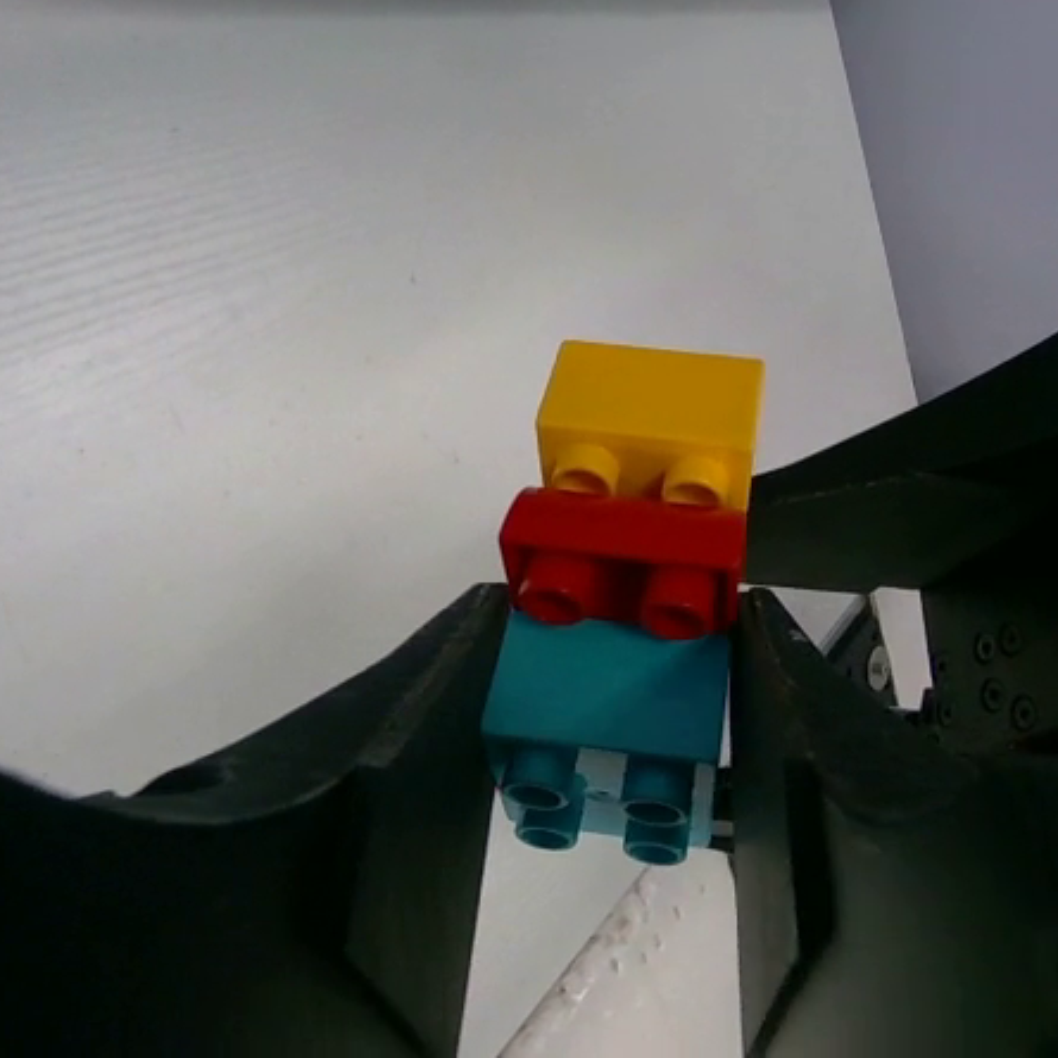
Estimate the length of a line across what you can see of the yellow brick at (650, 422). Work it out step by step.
Physical span ≈ 3.0 cm
Edges: (541, 410), (753, 435)
Span in the image = √((753 - 541)² + (435 - 410)²) = 213 px
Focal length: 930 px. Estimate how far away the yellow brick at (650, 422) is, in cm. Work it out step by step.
Distance from the camera = focal length · physical span / span in the image = 930 · 3.0 / 213 = 13.1 cm
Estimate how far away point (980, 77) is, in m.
0.594
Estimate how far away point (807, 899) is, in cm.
6.5
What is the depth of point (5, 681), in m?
0.238
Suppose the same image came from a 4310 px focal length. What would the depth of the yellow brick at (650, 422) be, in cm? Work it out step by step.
Distance from the camera = focal length · physical span / span in the image = 4310 · 3.0 / 213 = 60.7 cm
